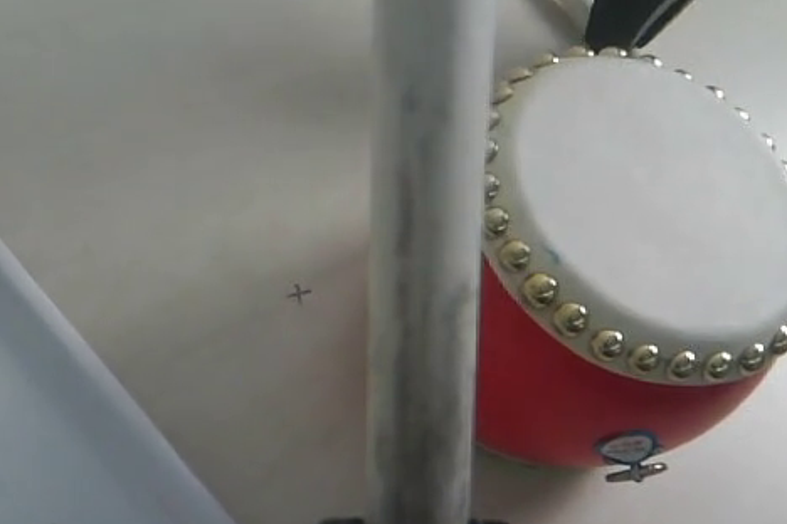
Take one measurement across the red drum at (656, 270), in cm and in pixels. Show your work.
Physical size ≈ 13.8 cm
Edge pixels: (647, 476), (666, 67)
Apparent size = √((666 − 647)² + (476 − 67)²) = 409 px
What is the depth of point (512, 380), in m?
0.258
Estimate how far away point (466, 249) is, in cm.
9.8
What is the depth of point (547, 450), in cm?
28.1
